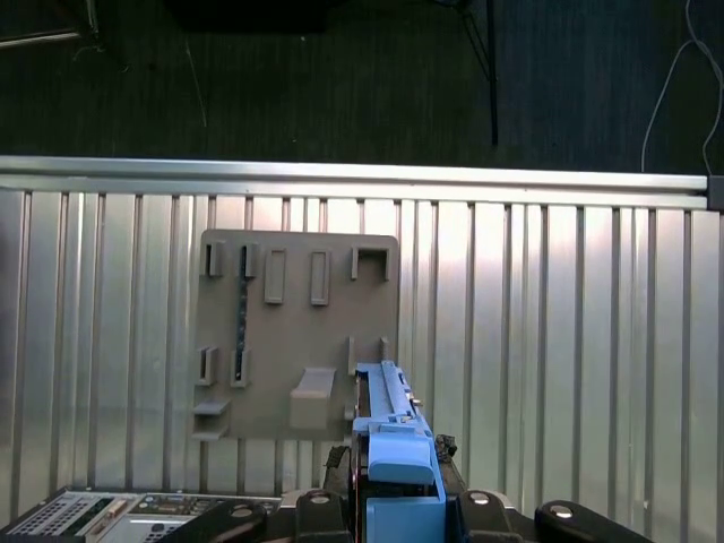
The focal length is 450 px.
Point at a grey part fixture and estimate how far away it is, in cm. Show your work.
Location: (295, 306)
Opposite edges: (196, 334), (396, 341)
Size in the image = √((396 - 196)² + (341 - 334)²) = 200 px
Actual size ≈ 20.8 cm
Depth = focal length · actual size / size in the image = 450 · 20.8 / 200 = 46.8 cm
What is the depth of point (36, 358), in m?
0.469
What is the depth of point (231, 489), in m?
0.467
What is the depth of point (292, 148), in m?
1.280
